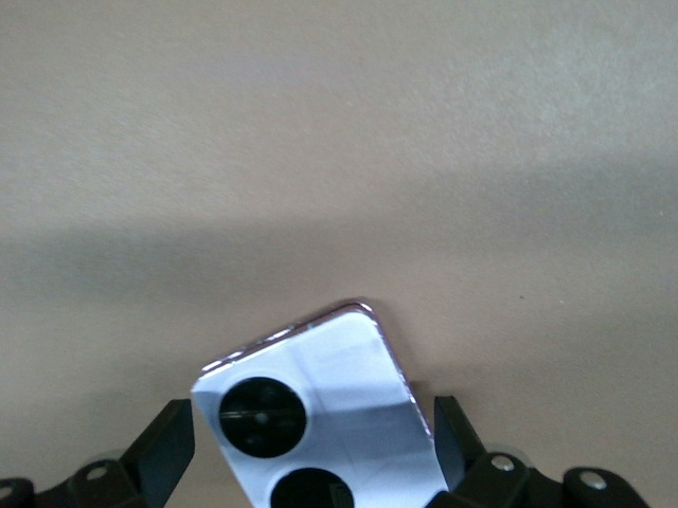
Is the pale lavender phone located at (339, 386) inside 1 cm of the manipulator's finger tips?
No
